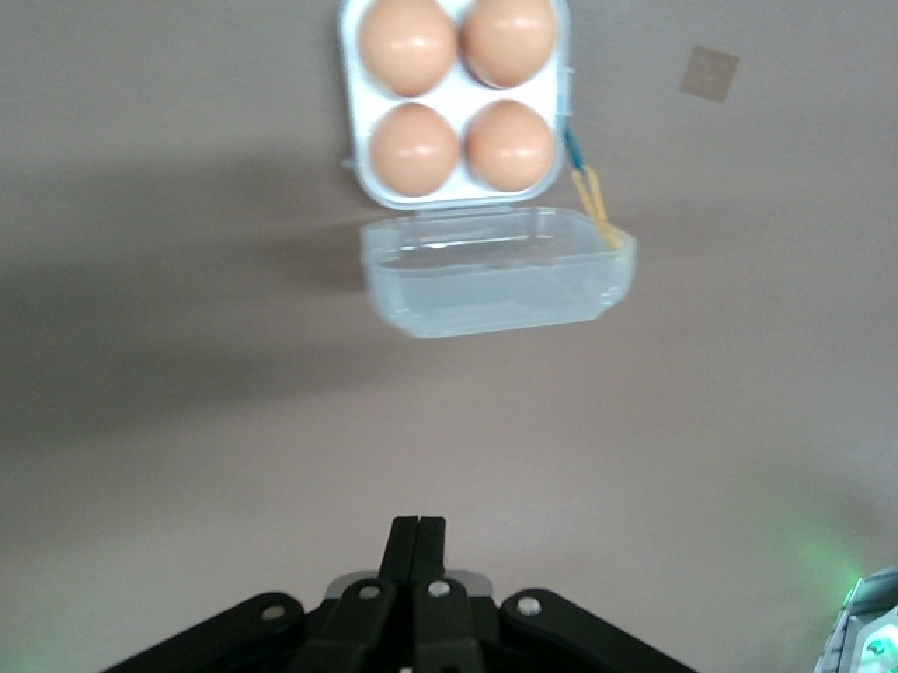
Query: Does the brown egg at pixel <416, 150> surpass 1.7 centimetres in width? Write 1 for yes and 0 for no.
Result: 1
